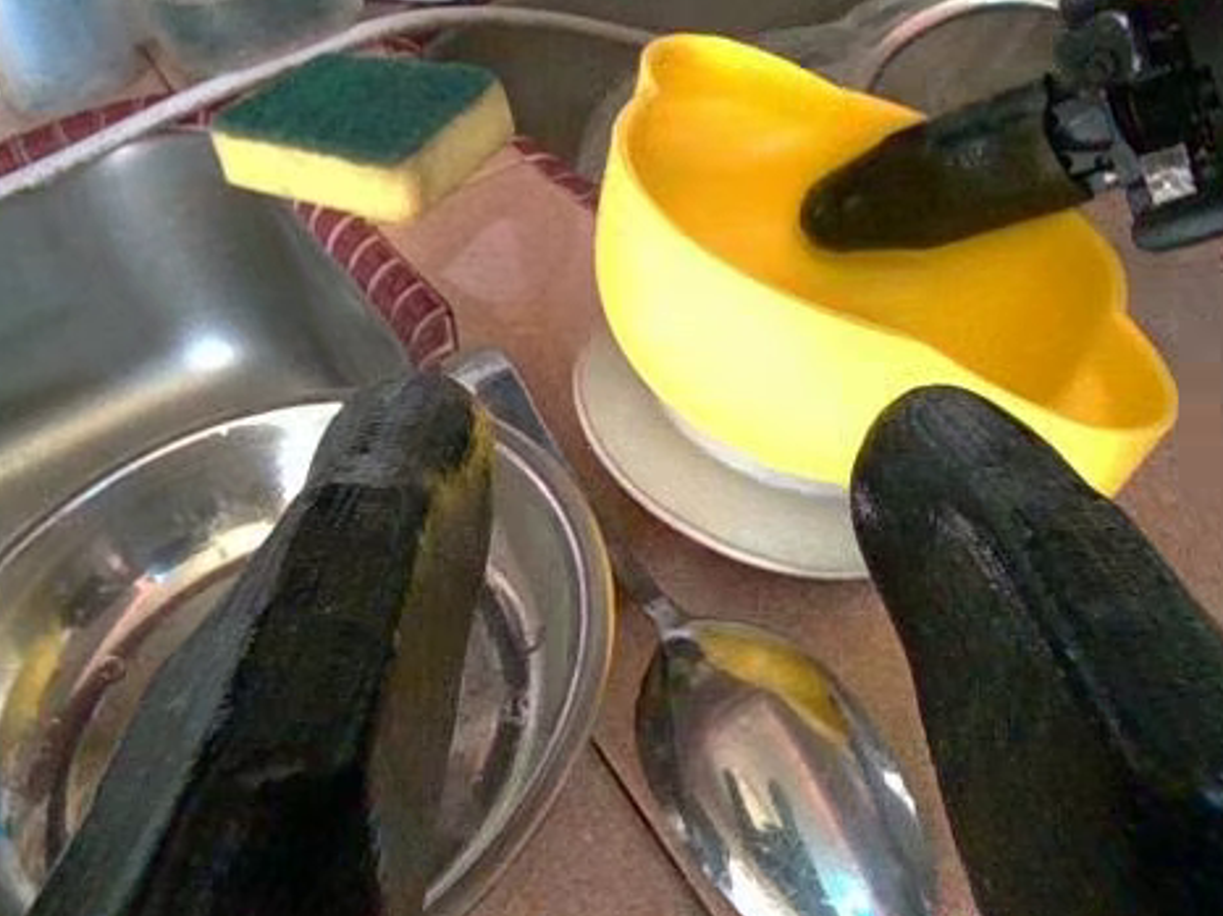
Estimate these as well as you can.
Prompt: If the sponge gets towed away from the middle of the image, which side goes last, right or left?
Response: right

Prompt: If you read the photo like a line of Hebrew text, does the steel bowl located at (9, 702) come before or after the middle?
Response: after

